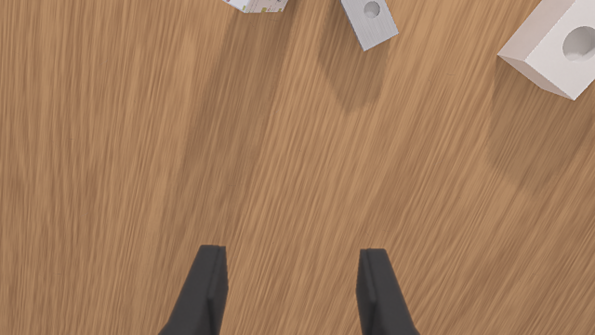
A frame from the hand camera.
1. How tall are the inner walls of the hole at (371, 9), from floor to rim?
around 6 mm
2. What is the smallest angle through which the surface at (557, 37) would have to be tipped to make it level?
around 0°
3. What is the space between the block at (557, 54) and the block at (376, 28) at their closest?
around 116 mm
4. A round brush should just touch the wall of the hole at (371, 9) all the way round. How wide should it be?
around 15 mm
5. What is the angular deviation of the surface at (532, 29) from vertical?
around 0°
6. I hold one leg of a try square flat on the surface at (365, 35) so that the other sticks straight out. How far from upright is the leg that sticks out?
around 0°
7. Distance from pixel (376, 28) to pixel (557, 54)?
around 169 mm
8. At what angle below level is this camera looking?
around 70°
